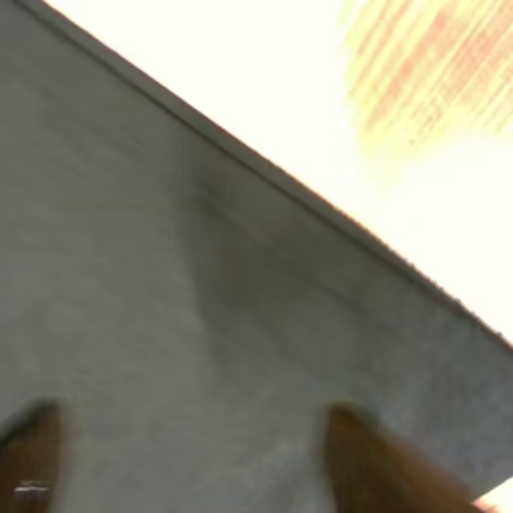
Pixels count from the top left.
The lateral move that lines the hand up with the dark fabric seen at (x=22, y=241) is 0.062 metres to the left.
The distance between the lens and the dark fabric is 0.169 metres.
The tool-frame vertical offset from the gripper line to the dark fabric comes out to 0.005 metres up.
